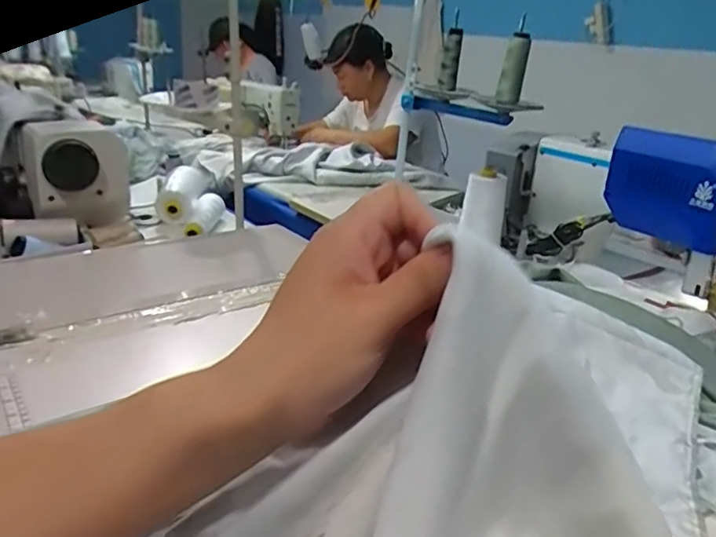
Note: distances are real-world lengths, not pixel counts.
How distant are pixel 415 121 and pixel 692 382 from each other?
1.703 metres

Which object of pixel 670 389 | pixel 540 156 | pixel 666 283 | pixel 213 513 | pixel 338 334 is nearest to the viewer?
pixel 338 334

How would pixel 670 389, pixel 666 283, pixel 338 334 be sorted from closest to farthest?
1. pixel 338 334
2. pixel 670 389
3. pixel 666 283

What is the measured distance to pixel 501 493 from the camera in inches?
8.41

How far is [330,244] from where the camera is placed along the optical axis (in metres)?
0.241

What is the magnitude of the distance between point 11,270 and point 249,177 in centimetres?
83.0

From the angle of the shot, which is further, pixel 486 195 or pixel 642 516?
pixel 486 195

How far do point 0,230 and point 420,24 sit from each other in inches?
32.93

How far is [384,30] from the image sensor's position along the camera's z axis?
2.159 m

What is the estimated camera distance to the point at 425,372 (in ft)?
0.706

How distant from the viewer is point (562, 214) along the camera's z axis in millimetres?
1225

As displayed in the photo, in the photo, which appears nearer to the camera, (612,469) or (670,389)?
(612,469)

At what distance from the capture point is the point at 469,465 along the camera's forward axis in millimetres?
207

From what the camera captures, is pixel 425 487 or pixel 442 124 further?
pixel 442 124

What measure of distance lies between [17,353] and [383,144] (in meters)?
1.792

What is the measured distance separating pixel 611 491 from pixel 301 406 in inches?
4.61

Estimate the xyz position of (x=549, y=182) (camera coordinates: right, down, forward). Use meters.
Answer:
(0.406, -0.183, 1.220)

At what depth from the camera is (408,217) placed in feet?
0.829

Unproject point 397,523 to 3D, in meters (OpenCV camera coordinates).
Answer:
(0.013, 0.087, 0.195)

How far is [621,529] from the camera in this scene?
7.96 inches

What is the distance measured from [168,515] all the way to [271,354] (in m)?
0.103

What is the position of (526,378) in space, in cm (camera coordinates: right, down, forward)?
(6.5, 4.2, 22.0)

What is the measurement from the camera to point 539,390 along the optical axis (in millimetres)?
220
